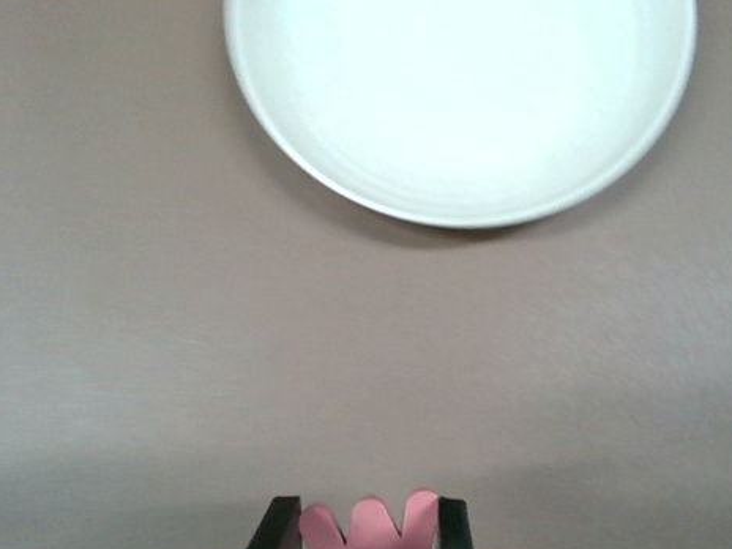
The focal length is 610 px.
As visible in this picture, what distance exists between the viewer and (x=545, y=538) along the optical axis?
23.9cm

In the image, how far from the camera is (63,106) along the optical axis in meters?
0.296

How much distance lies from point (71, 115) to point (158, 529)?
189mm

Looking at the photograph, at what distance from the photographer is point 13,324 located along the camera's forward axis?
0.274m

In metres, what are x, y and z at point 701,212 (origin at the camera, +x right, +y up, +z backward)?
(0.150, 0.028, -0.266)

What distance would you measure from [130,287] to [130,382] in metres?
0.041

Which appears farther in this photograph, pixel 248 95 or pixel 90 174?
pixel 90 174

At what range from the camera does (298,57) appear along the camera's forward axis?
28.0 cm

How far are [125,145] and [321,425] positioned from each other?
155 millimetres

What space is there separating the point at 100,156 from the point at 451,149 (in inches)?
6.26

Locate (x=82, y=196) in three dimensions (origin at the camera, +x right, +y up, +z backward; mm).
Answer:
(-127, 34, -285)

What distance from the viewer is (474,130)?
0.907ft

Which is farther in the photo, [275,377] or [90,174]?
[90,174]

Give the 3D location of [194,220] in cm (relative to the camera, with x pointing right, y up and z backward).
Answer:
(-7.6, 2.4, -27.9)

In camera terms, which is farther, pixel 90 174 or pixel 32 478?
pixel 90 174

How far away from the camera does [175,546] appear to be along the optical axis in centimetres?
24.8

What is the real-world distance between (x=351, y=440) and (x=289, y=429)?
26 millimetres

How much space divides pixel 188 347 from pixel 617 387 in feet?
0.605

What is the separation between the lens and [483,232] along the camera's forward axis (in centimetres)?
27.0

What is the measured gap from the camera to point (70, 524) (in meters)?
0.253

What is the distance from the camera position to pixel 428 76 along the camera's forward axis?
28.4 centimetres
